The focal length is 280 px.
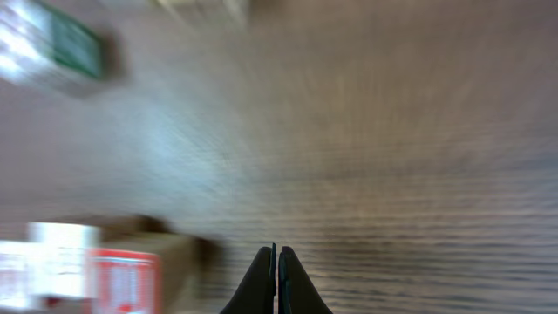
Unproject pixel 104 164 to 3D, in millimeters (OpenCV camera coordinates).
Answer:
(-91, 4, 149)

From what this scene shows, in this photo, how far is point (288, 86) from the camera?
12.4 cm

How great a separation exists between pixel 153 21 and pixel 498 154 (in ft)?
0.540

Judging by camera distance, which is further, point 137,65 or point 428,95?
point 137,65

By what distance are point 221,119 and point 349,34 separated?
0.066m

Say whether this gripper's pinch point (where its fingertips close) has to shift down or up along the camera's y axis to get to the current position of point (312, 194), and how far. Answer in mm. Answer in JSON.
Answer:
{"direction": "up", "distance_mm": 19}

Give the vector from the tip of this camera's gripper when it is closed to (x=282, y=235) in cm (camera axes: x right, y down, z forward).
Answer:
(0.3, -0.1, 2.6)

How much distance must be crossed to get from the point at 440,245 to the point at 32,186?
0.692ft

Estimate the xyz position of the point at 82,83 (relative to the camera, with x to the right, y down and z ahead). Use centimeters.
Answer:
(-10.8, -4.1, 15.6)

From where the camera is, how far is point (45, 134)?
161mm

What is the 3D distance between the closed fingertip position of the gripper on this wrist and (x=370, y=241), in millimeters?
41

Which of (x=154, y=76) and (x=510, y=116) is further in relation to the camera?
(x=154, y=76)

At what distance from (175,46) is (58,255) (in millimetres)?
106

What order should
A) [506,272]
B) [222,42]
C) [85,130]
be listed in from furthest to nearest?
[85,130], [222,42], [506,272]

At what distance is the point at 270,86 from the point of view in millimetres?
126

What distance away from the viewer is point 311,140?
12.0 centimetres

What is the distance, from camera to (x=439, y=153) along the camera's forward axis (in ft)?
0.349

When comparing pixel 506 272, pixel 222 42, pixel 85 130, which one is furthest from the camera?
pixel 85 130

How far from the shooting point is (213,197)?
0.428 feet

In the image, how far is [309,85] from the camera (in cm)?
12.1

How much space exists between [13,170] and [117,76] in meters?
0.090

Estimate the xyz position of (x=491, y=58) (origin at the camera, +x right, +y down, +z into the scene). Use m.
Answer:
(0.079, -0.036, 0.103)

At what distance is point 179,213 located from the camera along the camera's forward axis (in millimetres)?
135

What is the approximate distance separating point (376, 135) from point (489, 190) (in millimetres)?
44

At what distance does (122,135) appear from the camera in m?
0.146

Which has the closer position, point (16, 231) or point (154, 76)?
point (154, 76)

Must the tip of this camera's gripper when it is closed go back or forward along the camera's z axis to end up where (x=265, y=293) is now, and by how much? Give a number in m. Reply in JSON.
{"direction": "back", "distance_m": 0.032}
